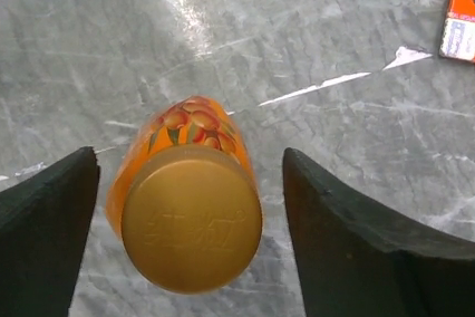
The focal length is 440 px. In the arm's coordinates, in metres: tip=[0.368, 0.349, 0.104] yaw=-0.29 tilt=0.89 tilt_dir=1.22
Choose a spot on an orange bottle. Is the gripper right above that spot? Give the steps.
Orange bottle: pixel (184, 210)
Where the gripper would land: (187, 159)
Error right in the image: about -0.001 m
Error up in the image: about -0.010 m
Image right, in the arm's axes = (cos(yaw), sin(yaw)) = (cos(-0.29), sin(-0.29)) = (0.958, -0.286)
Image up, in the arm's axes = (-sin(yaw), cos(yaw)) = (0.286, 0.958)
Move = error right * image right + error up * image up = -0.001 * (0.958, -0.286) + (-0.010) * (0.286, 0.958) = (-0.004, -0.009) m
Target = tip + move = (0.368, 0.349) + (-0.004, -0.009) = (0.364, 0.340) m
Length of the move = sqrt((-0.004)^2 + (-0.009)^2) = 0.010 m
Lined up (within 0.02 m)? 0.010 < 0.02, so yes
